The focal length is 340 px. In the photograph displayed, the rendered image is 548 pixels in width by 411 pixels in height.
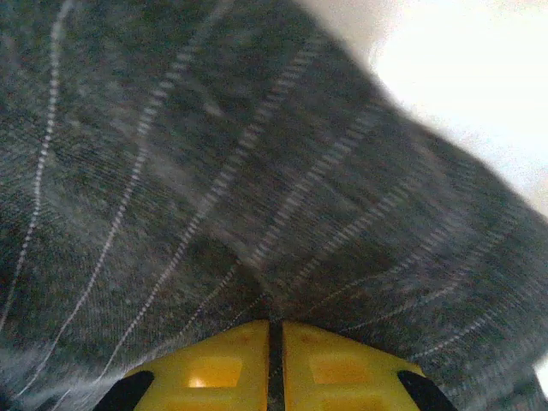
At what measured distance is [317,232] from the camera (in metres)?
0.082

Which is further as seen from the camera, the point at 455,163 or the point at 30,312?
the point at 30,312

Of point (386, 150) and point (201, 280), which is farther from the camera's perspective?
point (201, 280)

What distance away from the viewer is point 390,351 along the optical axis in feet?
0.273

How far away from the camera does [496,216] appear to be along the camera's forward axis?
0.073 meters

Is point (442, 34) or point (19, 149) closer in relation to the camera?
point (442, 34)

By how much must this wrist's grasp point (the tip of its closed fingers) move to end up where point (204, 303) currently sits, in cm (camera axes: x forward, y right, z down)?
(0.5, -2.1, -0.8)

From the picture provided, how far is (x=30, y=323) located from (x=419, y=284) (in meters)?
0.117

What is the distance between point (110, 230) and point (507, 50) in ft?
0.342

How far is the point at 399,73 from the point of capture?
6.9cm

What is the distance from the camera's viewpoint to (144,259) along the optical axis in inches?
3.83

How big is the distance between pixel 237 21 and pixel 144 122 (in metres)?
0.034

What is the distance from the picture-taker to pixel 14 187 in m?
0.089

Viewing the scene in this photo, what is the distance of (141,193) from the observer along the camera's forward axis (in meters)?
0.089

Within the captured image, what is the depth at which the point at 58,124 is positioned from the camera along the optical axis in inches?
3.37

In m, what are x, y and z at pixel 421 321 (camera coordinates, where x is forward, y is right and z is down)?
(0.081, 0.036, 0.027)

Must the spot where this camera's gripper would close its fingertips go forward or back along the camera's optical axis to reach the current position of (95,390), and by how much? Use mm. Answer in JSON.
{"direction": "forward", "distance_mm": 21}

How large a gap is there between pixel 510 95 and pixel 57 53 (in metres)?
0.103

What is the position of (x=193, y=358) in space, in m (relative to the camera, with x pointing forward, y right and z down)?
(0.070, -0.017, 0.031)

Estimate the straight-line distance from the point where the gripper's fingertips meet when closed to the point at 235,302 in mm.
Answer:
15

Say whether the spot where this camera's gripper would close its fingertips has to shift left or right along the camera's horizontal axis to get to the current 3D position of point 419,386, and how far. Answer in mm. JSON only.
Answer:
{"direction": "right", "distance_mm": 25}

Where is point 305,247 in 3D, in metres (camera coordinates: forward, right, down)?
(0.084, 0.008, 0.009)

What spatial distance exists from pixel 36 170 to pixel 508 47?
113 mm

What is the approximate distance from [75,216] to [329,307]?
7.4 cm

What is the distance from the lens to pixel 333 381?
7.2 cm
